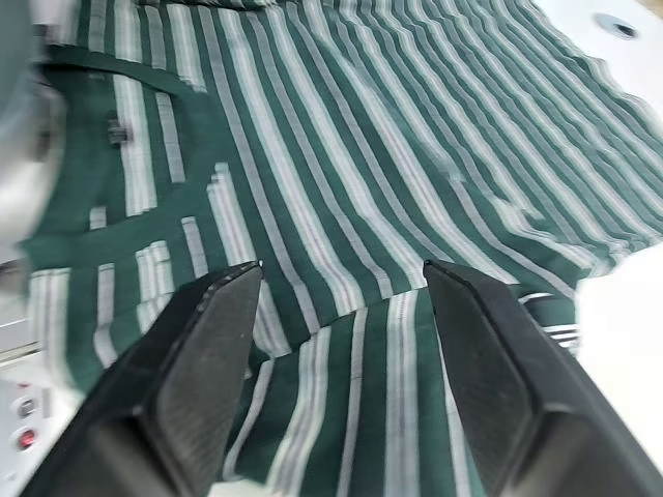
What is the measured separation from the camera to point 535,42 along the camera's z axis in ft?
1.045

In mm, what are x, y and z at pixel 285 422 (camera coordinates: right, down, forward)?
(-19, 63, 125)

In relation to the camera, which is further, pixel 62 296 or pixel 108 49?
pixel 108 49

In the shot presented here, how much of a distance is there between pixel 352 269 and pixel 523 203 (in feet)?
0.429

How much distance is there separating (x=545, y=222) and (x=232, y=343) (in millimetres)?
208

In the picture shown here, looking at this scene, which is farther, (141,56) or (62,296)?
(141,56)

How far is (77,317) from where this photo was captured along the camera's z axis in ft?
0.428

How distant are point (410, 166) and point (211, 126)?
0.132 metres

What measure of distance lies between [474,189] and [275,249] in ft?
0.447

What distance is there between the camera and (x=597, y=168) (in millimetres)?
234

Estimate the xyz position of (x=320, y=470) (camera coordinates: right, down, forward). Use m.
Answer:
(-0.005, 0.078, 0.118)

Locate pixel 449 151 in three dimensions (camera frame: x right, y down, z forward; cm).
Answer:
(8.2, -7.9, 22.3)

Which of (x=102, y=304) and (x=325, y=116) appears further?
(x=325, y=116)

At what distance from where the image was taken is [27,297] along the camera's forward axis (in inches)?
5.14

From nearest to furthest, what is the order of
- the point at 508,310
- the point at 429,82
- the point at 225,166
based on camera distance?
1. the point at 508,310
2. the point at 225,166
3. the point at 429,82

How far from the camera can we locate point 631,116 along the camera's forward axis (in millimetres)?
275

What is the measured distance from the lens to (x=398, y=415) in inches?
5.11

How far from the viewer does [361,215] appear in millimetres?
186

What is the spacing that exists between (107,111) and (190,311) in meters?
0.199

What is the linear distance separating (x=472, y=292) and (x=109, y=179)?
0.624 ft

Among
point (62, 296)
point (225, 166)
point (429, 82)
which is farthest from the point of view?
point (429, 82)

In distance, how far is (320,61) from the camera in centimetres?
25.4

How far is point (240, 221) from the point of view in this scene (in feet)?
0.563
